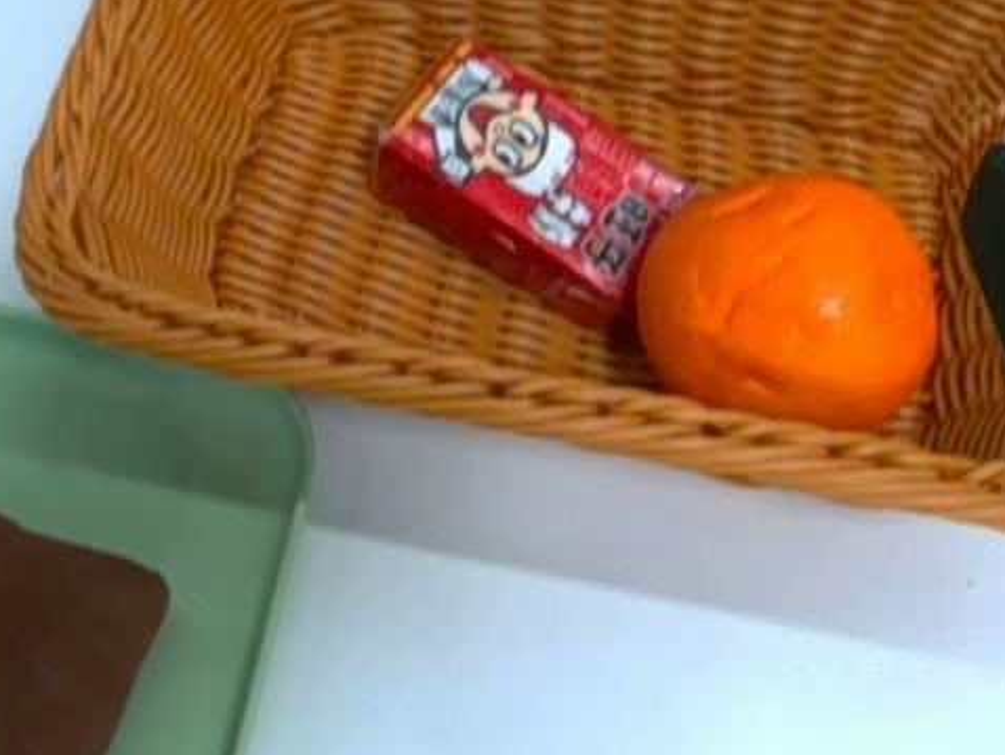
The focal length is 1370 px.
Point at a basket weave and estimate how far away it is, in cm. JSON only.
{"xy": [802, 15], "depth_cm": 43.4}
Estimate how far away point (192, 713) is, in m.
0.38
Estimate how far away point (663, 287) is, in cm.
36.8
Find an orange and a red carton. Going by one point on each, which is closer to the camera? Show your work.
Orange: at (783, 274), depth ≈ 34.6 cm
Red carton: at (511, 173), depth ≈ 41.0 cm
Comparison: 34.6 < 41.0
Closer to the camera: orange
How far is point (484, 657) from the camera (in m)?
0.39
